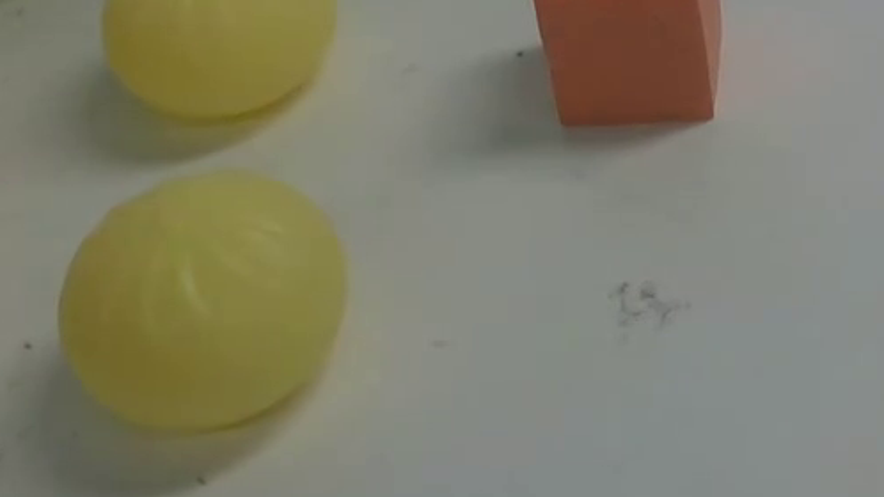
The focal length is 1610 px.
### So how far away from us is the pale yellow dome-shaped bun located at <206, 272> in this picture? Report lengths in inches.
Around 11.4 inches.

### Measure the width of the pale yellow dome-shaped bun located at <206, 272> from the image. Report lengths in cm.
The pale yellow dome-shaped bun located at <206, 272>: about 5.4 centimetres.

